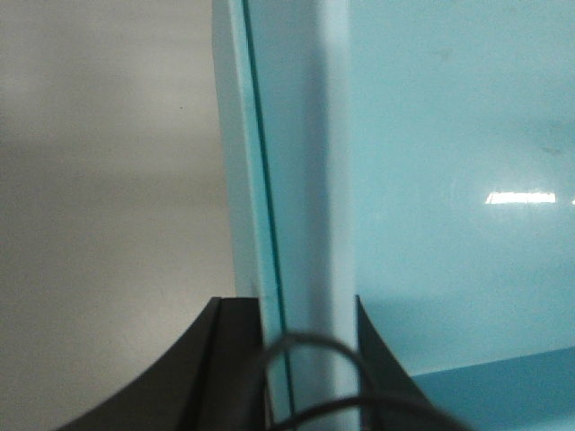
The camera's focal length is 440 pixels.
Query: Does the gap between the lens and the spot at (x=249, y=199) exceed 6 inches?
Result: nope
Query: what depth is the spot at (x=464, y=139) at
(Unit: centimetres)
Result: About 19.0 centimetres.
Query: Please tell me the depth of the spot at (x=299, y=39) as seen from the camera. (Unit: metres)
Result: I'd estimate 0.070 metres.
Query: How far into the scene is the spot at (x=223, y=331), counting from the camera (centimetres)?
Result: Maybe 8.9 centimetres.
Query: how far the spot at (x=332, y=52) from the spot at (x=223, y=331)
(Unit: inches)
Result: Close to 2.3 inches.
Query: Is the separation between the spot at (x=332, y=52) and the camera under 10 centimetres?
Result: yep
